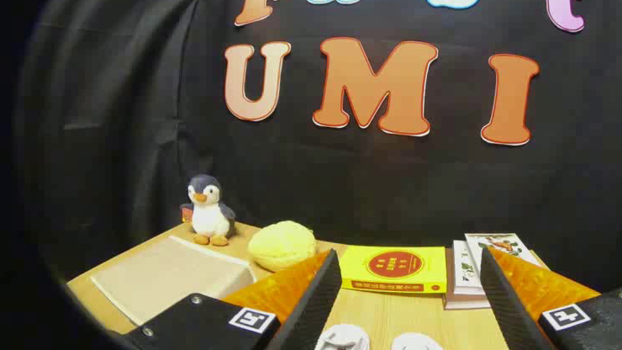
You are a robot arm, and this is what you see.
Say the depth of the spot at (367, 28).
72.2 centimetres
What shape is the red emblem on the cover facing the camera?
Oval
Can you tell if the wooden table at (384, 331) is closer to the camera than the little penguin toy at (210, 211)? Answer yes or no.
Yes
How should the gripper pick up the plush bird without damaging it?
Gently, around its body
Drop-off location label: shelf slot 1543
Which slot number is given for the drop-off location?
Slot 1543
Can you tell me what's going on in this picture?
A gripper's two orange-and-black jaws reach over a wooden table holding a toy penguin, a soft yellow object, a beige flat item and some books, with large orange letters on a black curtain behind.
